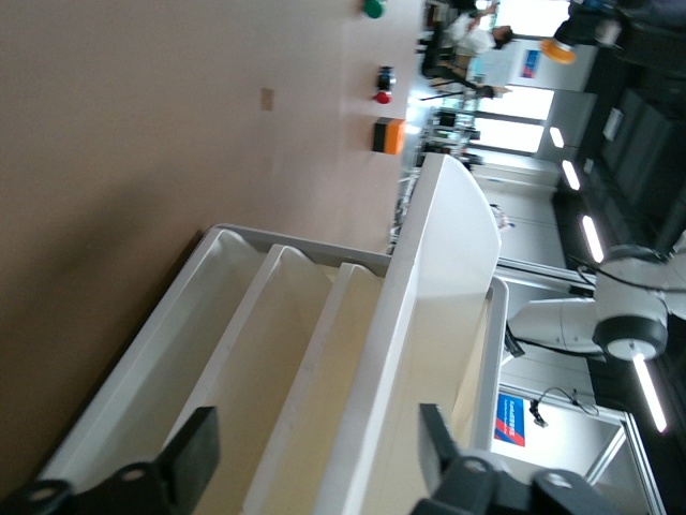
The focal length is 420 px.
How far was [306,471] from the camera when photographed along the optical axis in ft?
1.026

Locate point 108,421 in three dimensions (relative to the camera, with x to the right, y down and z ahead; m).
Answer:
(-0.178, 0.119, 0.309)

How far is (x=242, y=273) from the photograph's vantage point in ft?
1.382

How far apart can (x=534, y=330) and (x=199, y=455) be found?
84.0cm

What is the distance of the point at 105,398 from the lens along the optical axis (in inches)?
12.03

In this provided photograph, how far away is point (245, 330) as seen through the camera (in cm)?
34.5

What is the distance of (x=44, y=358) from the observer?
266 mm

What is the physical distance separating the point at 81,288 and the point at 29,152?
95mm

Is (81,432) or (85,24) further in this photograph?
(81,432)

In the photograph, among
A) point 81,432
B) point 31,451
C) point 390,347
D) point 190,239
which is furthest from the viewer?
point 190,239

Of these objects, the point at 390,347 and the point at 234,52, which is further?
the point at 234,52

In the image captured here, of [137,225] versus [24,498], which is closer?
[24,498]

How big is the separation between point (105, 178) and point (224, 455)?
223 millimetres

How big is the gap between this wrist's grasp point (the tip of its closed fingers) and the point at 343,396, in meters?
0.205

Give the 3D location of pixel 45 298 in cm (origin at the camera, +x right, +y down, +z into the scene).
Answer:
(-18.9, 2.3, 25.9)

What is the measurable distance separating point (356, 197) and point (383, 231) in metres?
0.509

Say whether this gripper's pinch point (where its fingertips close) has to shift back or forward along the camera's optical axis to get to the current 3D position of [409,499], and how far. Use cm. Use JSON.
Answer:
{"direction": "forward", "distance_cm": 13.1}

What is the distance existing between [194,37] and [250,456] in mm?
349

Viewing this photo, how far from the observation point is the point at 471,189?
297 millimetres

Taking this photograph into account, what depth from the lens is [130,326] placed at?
1.104ft

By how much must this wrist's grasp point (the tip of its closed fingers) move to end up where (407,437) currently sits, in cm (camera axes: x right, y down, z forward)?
(5.7, 7.1, 15.2)

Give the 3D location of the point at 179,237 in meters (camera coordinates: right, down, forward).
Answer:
(-0.151, -0.022, 0.375)

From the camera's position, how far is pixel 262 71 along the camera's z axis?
455mm

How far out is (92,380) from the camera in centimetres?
30.9

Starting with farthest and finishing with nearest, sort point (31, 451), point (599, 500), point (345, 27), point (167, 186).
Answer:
1. point (345, 27)
2. point (167, 186)
3. point (31, 451)
4. point (599, 500)

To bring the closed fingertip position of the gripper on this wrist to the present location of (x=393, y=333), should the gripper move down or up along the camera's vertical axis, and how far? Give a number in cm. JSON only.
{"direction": "up", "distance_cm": 2.6}

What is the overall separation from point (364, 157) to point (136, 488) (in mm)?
948
